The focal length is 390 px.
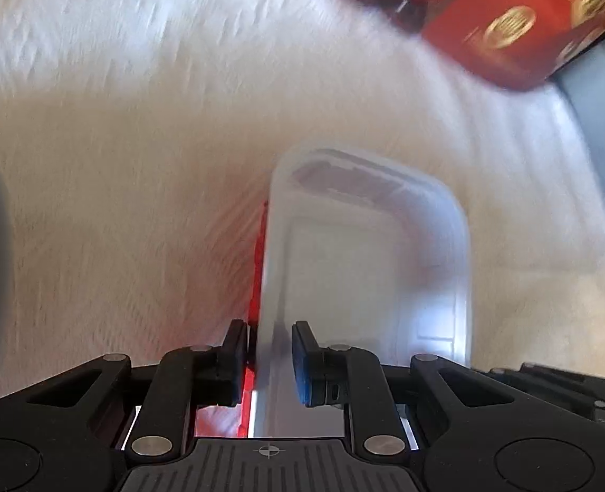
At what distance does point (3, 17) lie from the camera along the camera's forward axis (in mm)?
155

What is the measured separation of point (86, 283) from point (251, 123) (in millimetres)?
123

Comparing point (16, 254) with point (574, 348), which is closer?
point (16, 254)

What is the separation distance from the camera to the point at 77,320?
0.500 ft

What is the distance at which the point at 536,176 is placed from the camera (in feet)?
1.111

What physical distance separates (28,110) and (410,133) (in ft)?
0.802

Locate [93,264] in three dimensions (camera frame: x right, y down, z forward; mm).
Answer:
(-94, 9, 161)

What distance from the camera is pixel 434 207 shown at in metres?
0.178

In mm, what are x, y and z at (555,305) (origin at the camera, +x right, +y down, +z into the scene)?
(233, 55, 306)

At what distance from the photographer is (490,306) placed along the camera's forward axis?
0.265 metres

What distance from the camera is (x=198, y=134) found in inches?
7.80

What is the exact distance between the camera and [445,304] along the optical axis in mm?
177

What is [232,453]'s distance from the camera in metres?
0.060

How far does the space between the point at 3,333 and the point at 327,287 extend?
0.148 meters

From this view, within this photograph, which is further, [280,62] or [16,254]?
[280,62]

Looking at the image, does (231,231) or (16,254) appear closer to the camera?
(16,254)

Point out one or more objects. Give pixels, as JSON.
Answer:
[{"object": "red strip", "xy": [259, 256]}, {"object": "clear rectangular plastic container", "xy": [371, 268]}]

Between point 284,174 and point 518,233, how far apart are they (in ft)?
0.789
